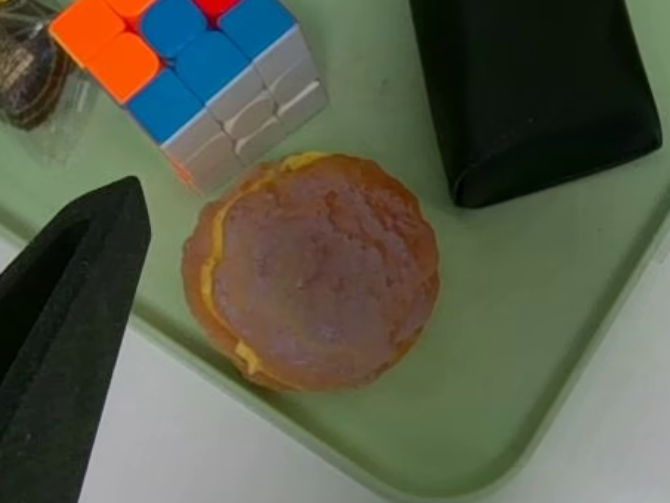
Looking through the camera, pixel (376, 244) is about 10.6 in away.
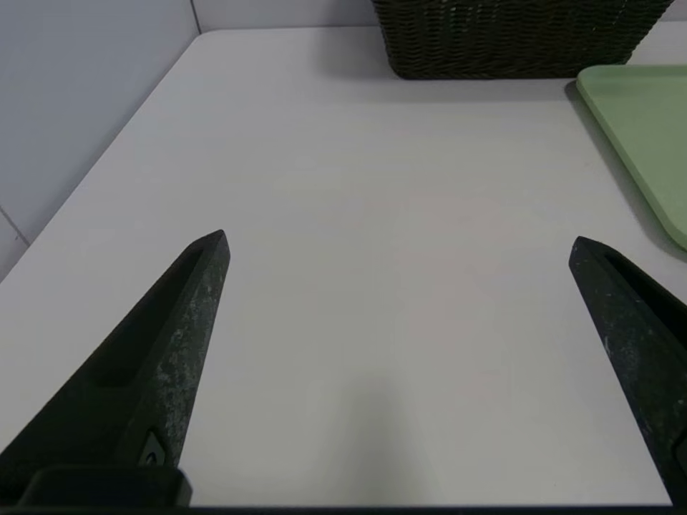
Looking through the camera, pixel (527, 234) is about 11.6 in away.
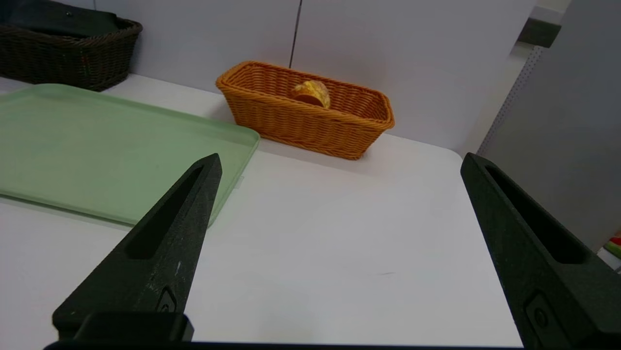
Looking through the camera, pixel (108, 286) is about 2.5 in away.
